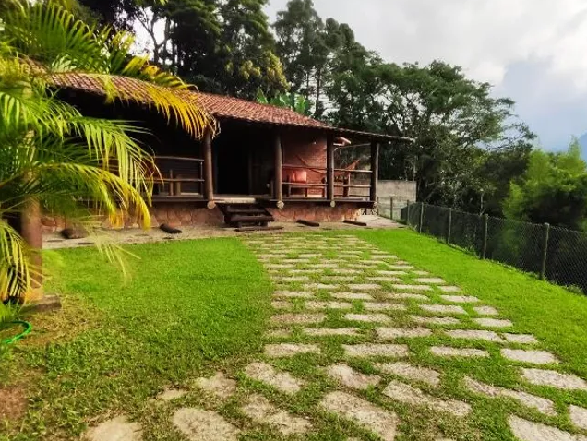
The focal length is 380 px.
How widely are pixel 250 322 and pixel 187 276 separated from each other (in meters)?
1.87

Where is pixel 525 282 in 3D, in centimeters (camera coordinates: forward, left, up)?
(534, -345, -92)

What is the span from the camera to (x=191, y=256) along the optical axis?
6.24 meters

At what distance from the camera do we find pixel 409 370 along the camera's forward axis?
8.24 feet

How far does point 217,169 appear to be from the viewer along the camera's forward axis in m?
14.6

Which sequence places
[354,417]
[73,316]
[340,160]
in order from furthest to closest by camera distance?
1. [340,160]
2. [73,316]
3. [354,417]

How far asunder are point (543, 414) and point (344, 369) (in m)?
1.19

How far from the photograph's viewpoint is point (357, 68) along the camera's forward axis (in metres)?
25.5

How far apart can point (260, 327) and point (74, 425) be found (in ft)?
5.06

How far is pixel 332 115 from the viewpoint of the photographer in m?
26.9

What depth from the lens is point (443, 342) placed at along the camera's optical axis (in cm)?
299

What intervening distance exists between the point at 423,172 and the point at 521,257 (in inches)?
698

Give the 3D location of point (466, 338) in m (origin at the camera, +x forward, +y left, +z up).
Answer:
(3.12, -1.49, -1.01)

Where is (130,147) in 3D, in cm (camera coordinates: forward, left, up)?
(230, 91, 41)

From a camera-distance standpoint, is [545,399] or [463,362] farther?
[463,362]

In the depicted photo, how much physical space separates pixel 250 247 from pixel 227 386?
16.8ft

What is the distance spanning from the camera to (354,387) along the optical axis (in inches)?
89.6

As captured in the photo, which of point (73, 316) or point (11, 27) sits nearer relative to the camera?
point (11, 27)

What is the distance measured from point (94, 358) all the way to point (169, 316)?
848 millimetres

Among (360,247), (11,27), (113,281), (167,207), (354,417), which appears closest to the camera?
(354,417)

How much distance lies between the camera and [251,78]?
25.6 m

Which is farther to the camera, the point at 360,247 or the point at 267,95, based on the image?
the point at 267,95

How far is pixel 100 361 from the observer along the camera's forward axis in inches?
103
